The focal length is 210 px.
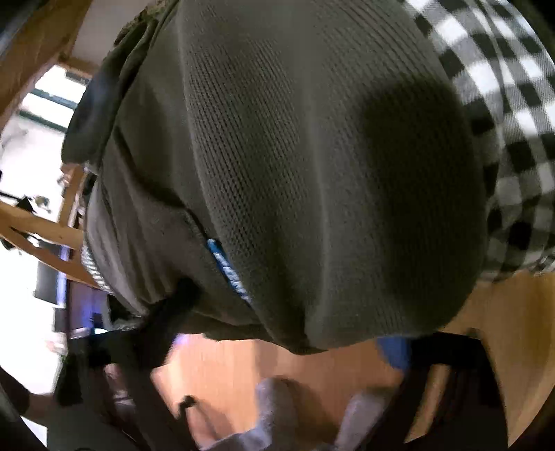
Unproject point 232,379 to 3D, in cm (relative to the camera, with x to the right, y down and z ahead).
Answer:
(-14.8, 51.9, 57.4)

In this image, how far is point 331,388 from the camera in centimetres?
38.3

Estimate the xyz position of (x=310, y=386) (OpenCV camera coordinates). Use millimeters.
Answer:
(84, 407, 420)

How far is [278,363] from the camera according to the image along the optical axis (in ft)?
1.653

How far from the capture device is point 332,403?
14.31 inches

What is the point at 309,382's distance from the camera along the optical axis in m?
0.426

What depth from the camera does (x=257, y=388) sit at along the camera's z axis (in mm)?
501

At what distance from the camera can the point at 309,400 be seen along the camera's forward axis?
0.405 metres

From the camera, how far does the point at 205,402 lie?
60.6 cm

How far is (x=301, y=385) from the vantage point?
43.7 cm

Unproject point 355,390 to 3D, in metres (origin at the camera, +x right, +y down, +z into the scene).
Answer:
(0.174, 0.366, 0.345)

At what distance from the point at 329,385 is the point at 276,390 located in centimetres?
15.6

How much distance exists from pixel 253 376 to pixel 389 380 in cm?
40.4

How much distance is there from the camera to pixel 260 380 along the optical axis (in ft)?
1.692

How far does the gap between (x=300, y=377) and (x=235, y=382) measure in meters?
0.265
